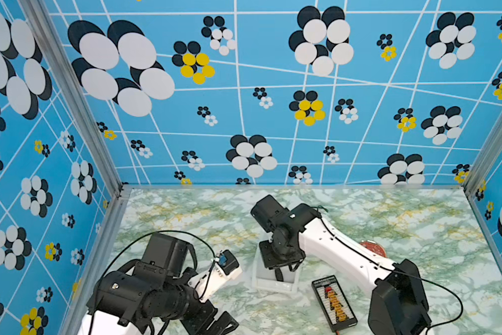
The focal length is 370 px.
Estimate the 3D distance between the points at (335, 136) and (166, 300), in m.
0.78
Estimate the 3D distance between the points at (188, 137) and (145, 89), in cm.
18.3
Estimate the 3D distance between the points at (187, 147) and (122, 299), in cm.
75.2
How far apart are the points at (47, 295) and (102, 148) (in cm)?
46.1
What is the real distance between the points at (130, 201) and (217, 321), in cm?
70.6
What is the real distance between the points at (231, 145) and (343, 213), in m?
0.41
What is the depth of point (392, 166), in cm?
120.8
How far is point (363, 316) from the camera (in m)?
0.94
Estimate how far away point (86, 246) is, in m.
1.11
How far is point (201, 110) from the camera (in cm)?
105.6
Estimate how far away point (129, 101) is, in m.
1.03
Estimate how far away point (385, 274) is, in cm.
60.0
